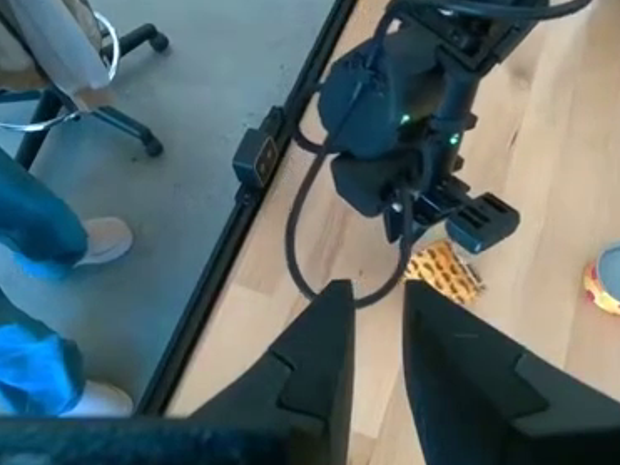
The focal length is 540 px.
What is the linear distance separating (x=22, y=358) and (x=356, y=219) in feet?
2.859

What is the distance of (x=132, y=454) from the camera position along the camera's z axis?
0.110ft

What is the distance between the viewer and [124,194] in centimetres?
152.4

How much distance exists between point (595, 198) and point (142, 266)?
1.151 metres

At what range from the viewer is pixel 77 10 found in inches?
42.90

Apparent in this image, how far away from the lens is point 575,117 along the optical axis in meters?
0.602

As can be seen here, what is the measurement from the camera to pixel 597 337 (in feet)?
1.666

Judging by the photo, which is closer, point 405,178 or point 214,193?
point 405,178

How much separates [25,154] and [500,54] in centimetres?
151.3

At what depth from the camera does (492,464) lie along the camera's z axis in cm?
6.2

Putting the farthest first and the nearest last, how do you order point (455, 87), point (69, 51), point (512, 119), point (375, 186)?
point (69, 51), point (512, 119), point (375, 186), point (455, 87)

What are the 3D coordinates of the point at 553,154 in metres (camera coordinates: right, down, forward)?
(0.268, -0.086, 0.586)

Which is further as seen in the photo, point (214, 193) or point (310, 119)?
point (214, 193)

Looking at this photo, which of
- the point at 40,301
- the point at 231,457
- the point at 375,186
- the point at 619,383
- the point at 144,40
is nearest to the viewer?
the point at 231,457

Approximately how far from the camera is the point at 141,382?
1320mm

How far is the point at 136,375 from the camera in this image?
132.8 cm

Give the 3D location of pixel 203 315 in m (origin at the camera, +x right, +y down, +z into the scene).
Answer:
(-0.107, 0.082, 0.545)

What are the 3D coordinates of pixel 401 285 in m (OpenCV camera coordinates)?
(0.092, 0.052, 0.540)

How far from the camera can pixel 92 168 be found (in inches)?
61.69

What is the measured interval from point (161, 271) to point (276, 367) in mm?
1414

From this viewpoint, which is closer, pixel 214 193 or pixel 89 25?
pixel 89 25

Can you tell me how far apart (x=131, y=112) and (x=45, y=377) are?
819 millimetres

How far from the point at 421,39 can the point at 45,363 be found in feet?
3.634
